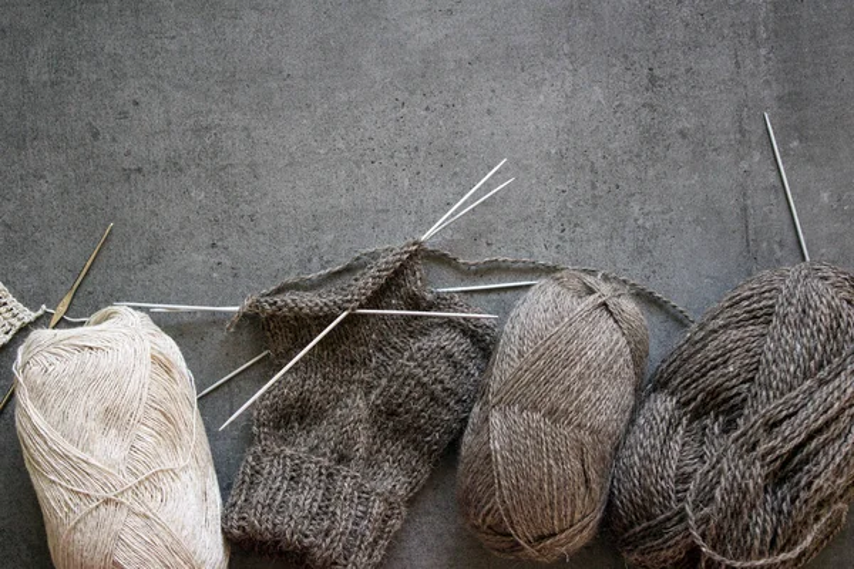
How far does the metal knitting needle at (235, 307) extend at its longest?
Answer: 204 mm
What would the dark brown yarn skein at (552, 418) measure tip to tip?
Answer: 142 mm
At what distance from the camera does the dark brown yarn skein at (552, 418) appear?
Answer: 619 mm
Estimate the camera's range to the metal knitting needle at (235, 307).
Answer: 689 mm
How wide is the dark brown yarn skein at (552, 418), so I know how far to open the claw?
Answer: 71 mm
